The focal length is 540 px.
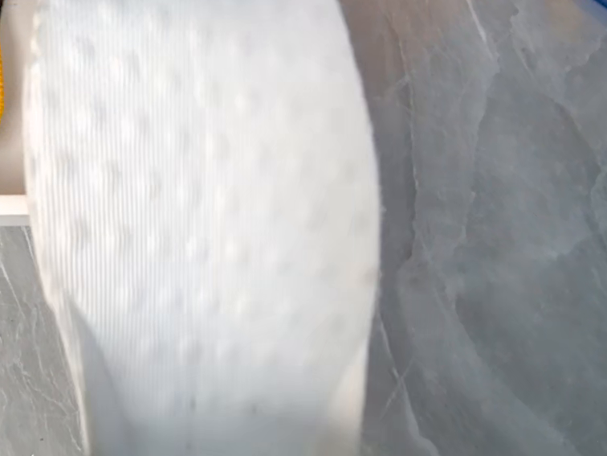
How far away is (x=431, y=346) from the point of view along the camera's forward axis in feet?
1.093

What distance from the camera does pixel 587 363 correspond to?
0.366 metres

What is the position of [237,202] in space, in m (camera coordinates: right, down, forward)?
(-0.014, -0.005, 0.115)

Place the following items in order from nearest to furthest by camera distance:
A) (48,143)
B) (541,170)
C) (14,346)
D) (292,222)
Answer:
(48,143) → (292,222) → (14,346) → (541,170)

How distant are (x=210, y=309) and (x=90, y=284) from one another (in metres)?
0.025

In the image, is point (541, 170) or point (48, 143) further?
point (541, 170)

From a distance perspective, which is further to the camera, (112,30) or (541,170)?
(541,170)

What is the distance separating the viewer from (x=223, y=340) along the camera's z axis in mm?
114

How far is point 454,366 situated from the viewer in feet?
1.097

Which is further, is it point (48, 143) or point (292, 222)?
point (292, 222)

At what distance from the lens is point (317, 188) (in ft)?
0.407

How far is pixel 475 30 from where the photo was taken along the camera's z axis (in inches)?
16.20

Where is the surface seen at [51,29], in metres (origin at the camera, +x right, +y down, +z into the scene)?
(-0.047, -0.036, 0.094)

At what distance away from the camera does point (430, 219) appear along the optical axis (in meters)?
0.356

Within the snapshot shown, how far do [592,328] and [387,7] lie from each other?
0.686ft

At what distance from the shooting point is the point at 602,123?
424mm

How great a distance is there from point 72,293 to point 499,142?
33.5cm

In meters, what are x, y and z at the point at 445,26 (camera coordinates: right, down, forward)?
(0.085, -0.124, 0.403)

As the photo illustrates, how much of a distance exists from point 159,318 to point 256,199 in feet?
0.101

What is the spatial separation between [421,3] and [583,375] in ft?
0.735

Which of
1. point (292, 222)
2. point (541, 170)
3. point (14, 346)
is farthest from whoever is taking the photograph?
point (541, 170)

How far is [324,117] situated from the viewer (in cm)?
12.6

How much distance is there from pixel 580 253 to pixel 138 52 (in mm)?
337
